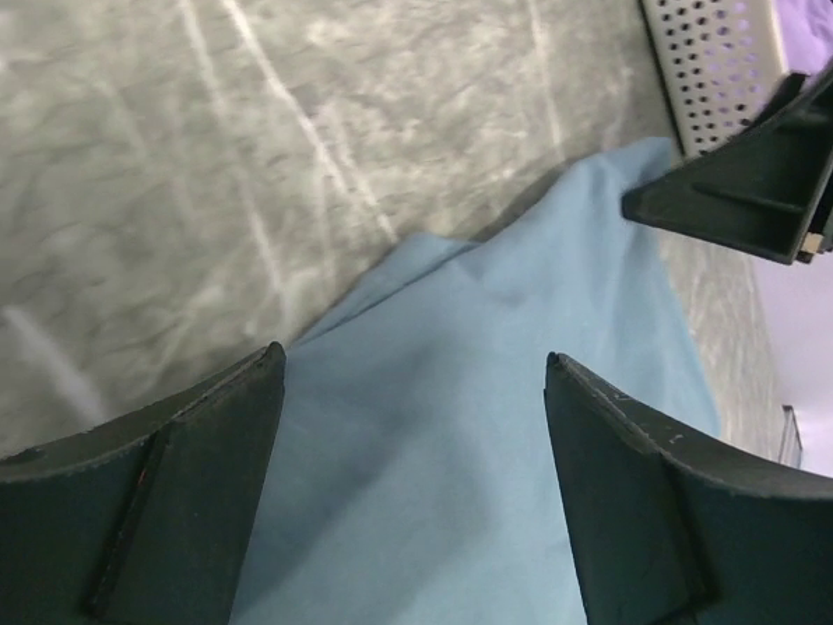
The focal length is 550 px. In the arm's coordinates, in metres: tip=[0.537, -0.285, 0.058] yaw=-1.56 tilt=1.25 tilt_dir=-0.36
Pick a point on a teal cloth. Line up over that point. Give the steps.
Teal cloth: at (413, 511)
Spot straight below the gripper: (339, 367)
Error right in the picture: about 0.026 m
Error up in the picture: about -0.044 m
Picture right, in the arm's axes = (cos(yaw), sin(yaw)) = (cos(-1.56), sin(-1.56)) = (0.011, -1.000)
Picture up, in the arm's axes = (-sin(yaw), cos(yaw)) = (1.000, 0.011)
Move = error right * picture right + error up * picture up = 0.026 * (0.011, -1.000) + (-0.044) * (1.000, 0.011) = (-0.044, -0.026) m
New position = tip + move = (0.537, -0.285) + (-0.044, -0.026) = (0.493, -0.311) m
Distance to move = sqrt((-0.044)^2 + (-0.026)^2) = 0.051 m
Lined up already (within 0.02 m)? 0.051 >= 0.02, so no
